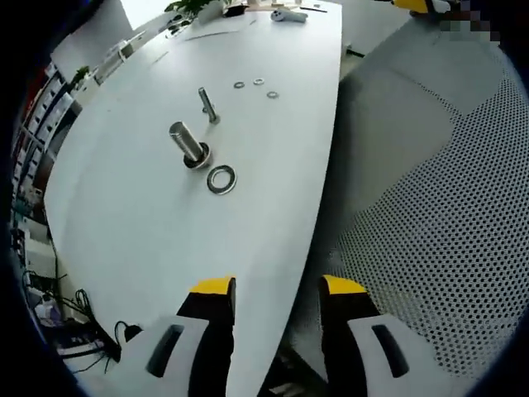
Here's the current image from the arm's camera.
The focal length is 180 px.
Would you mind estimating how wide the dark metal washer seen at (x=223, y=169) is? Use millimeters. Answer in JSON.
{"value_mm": 35}
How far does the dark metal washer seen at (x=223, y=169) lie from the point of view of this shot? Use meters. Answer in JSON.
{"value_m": 0.197}
